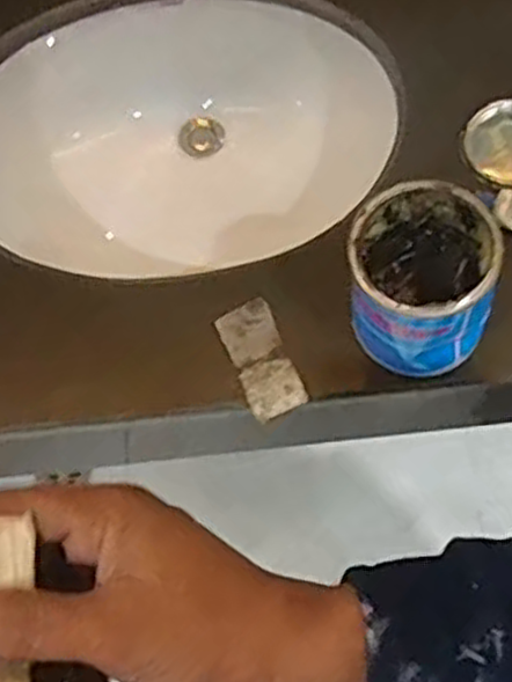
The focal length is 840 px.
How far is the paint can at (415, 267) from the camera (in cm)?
64.5
